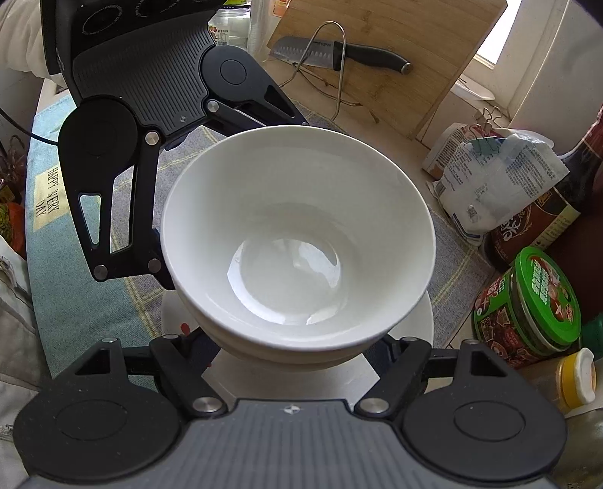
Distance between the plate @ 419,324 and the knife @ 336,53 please 363 millimeters
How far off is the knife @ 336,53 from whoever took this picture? 337 millimeters
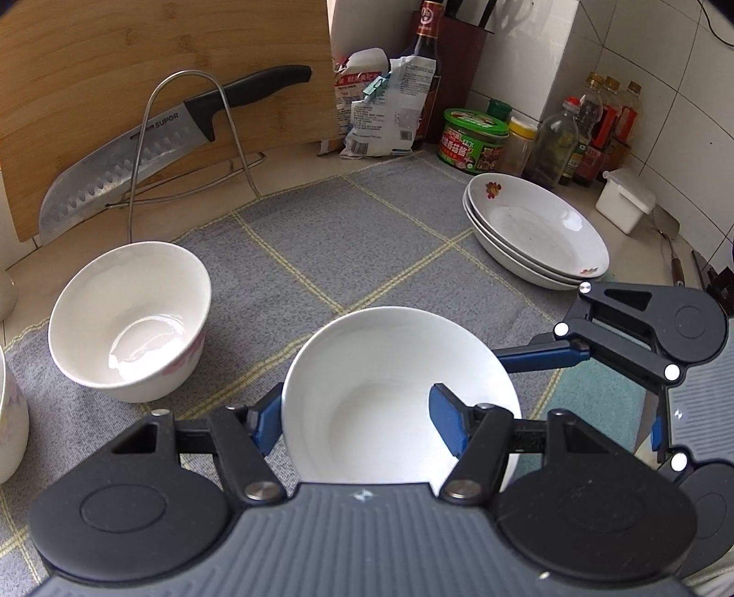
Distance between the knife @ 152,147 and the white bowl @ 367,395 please 264 millimeters
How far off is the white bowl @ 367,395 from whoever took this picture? 165 millimeters
